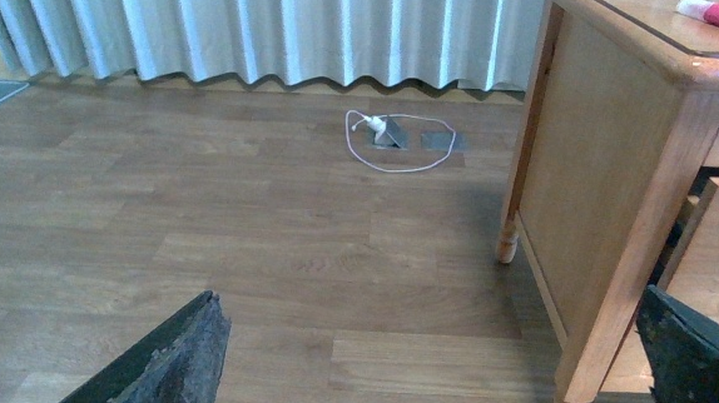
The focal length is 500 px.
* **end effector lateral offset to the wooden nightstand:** right by 8.8 inches
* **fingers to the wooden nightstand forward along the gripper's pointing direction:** 13.5 inches
